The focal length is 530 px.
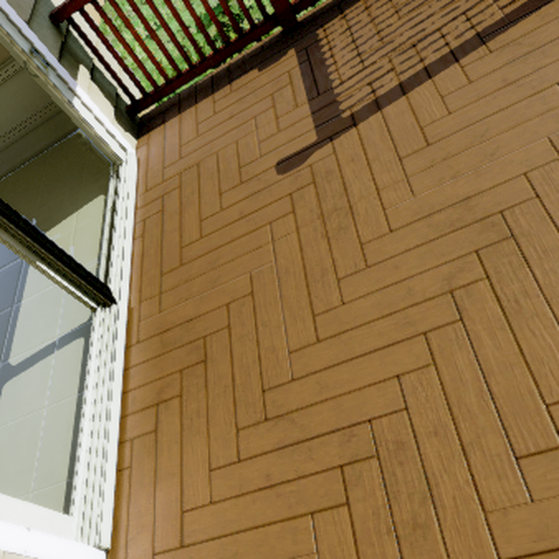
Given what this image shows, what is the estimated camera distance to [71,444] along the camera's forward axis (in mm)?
2605

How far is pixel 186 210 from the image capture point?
3340 mm

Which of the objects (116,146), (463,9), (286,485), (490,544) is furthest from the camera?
(116,146)

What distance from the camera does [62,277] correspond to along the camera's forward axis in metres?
2.84

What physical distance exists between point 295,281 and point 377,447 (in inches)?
37.4

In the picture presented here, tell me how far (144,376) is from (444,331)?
1.49 m

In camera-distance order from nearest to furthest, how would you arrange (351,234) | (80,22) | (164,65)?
(351,234) < (80,22) < (164,65)

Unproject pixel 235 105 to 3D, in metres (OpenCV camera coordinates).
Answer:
(-0.30, -1.13, 3.79)

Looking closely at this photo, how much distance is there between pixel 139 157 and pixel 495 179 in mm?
2595

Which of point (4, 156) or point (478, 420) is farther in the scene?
point (4, 156)

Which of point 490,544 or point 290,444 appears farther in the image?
point 290,444

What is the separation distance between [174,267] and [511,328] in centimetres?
186

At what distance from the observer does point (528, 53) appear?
272 centimetres

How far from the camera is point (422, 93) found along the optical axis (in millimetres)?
2919

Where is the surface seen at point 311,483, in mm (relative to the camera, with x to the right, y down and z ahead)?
(120, 768, 1883)

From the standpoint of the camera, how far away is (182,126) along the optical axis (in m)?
3.98

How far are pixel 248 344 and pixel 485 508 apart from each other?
1240 millimetres

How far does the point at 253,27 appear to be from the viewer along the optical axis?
398cm

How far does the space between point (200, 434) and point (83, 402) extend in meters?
0.73

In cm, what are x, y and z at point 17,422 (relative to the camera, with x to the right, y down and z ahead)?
(-151, 83, 292)

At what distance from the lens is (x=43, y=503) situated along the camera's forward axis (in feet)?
8.04

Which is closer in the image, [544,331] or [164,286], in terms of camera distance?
[544,331]

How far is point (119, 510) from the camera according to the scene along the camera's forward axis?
7.26ft
